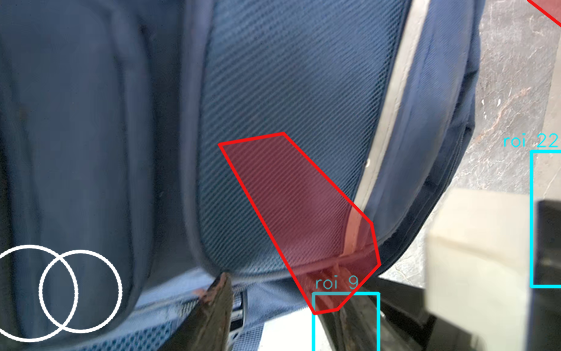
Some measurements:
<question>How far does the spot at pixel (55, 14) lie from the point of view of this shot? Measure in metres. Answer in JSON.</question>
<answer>{"estimate_m": 0.060}</answer>
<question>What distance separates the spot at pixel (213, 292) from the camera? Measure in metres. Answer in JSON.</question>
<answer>{"estimate_m": 0.081}</answer>
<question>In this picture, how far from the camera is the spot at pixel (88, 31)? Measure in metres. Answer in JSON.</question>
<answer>{"estimate_m": 0.063}</answer>
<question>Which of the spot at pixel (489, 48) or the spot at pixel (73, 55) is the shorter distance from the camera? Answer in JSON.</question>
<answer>{"estimate": "spot at pixel (73, 55)"}</answer>
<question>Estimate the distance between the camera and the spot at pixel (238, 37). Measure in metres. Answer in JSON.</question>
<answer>{"estimate_m": 0.066}</answer>
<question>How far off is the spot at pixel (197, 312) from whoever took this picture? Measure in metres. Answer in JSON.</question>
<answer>{"estimate_m": 0.073}</answer>
